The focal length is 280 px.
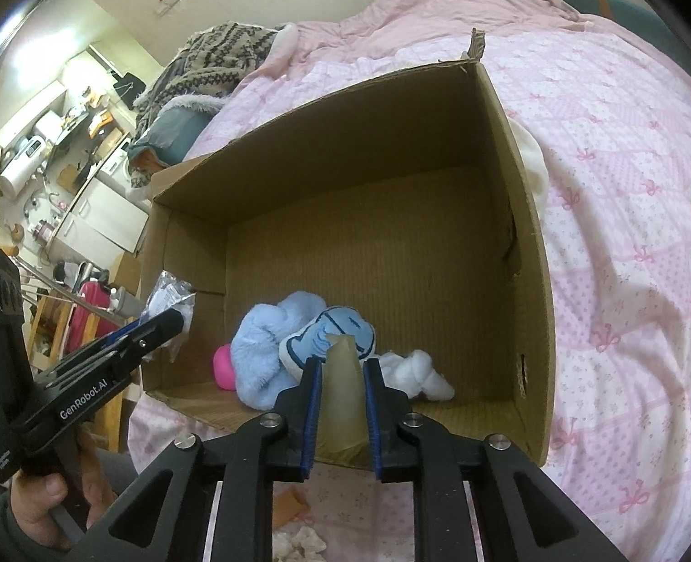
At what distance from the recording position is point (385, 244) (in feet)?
0.71

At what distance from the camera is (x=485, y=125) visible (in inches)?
4.81

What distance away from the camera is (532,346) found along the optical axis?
97 millimetres

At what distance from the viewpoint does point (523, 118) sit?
0.798 feet

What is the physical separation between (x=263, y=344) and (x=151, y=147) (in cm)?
52.5

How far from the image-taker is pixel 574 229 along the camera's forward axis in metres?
0.18

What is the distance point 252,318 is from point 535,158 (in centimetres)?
27.3

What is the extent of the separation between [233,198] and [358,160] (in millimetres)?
124

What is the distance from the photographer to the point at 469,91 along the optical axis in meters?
0.11

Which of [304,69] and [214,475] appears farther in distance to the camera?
[304,69]

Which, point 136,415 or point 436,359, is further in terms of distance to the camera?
point 136,415

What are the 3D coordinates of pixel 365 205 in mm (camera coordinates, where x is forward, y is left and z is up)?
(228, -16, 63)

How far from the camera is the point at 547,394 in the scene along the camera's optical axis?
7.2cm

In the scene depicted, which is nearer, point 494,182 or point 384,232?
point 494,182

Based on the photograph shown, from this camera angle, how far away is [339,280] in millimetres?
229

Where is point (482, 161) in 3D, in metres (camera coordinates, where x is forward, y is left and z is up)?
(0.177, -0.101, 0.089)

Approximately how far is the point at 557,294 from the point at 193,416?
0.28 m

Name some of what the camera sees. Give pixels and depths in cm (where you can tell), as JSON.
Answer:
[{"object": "light blue plush toy", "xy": [279, 349]}, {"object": "pink ball", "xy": [224, 368], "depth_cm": 22.2}]
